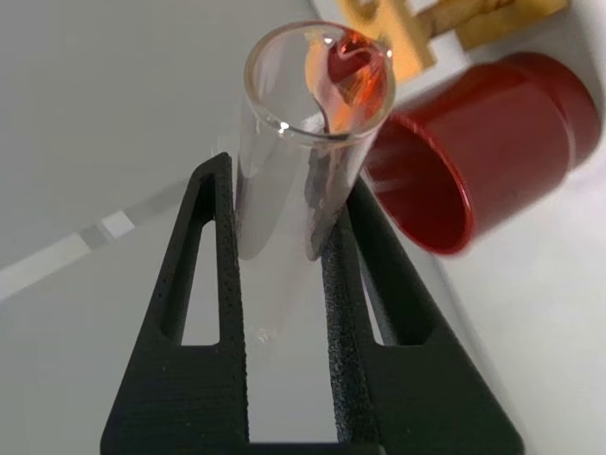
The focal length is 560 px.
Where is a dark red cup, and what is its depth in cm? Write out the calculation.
Location: (479, 146)
Edge pixels: (444, 86), (524, 207)
Size in pixels = √((524 - 444)² + (207 - 86)²) = 145 px
Physical size ≈ 6.8 cm
Depth = focal length · physical size / size in pixels = 560 · 6.8 / 145 = 26.3 cm
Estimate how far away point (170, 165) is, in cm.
43.1
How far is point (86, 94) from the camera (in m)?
0.418
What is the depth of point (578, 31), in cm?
25.9
